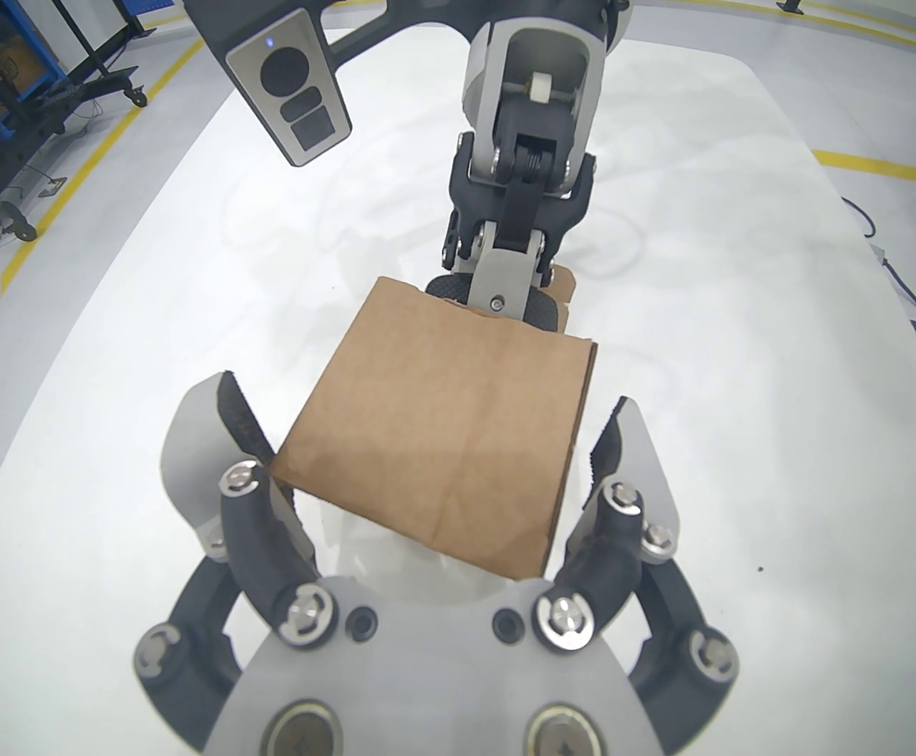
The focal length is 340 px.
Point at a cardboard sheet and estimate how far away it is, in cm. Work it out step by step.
Position in the image: (437, 424)
Edge pixels: (315, 386), (568, 465)
Apparent size = √((568 - 315)² + (465 - 386)²) = 265 px
Actual size ≈ 7.9 cm
Depth = focal length · actual size / apparent size = 340 · 7.9 / 265 = 10.1 cm
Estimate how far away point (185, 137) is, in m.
1.457
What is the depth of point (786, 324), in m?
0.208
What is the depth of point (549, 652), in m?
0.055
